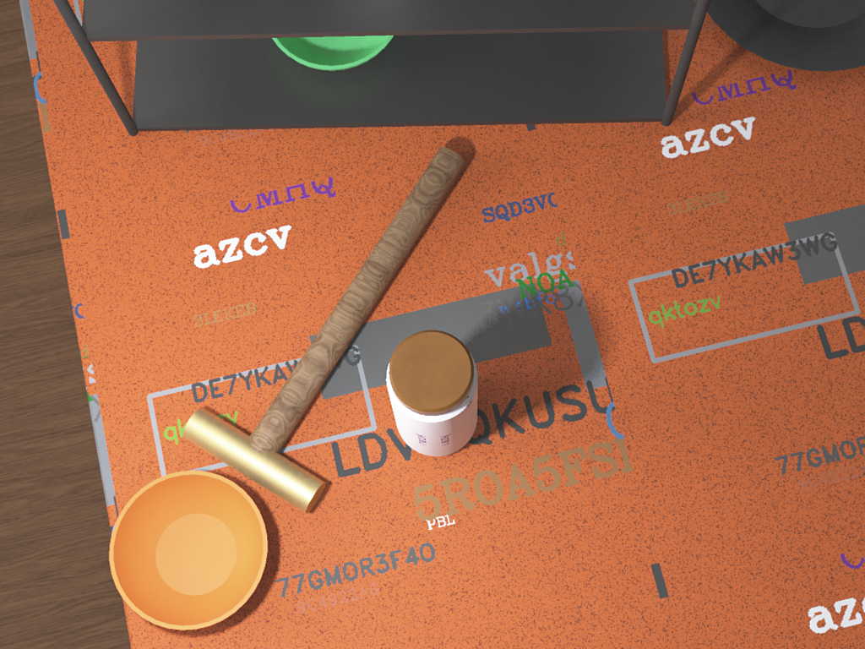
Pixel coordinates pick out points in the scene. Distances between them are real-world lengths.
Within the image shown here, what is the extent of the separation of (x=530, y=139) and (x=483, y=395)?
0.216m

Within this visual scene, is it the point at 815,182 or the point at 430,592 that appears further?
the point at 815,182

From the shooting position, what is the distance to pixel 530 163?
1.124m

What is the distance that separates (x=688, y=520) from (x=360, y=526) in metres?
0.244

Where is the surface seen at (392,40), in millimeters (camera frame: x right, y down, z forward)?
(-33, -232, 1152)

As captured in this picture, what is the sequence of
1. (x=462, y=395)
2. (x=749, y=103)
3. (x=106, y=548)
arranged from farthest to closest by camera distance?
(x=106, y=548) > (x=749, y=103) > (x=462, y=395)

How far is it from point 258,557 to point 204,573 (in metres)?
0.047

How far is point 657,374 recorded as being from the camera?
107.2cm

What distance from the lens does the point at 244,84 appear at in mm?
1145

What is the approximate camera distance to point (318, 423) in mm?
1069

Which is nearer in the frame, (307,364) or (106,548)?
(307,364)

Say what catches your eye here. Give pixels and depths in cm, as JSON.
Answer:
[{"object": "jar", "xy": [433, 392], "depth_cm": 92.5}, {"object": "hammer", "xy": [323, 352], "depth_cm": 105.8}]

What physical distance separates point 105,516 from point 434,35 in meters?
0.810

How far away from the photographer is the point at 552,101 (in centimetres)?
113.2

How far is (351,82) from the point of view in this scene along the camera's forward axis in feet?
3.748

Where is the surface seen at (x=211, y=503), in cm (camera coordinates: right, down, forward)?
(-16.4, 13.3, 104.4)

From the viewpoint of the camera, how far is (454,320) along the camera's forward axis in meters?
1.089

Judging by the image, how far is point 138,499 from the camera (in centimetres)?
102.4
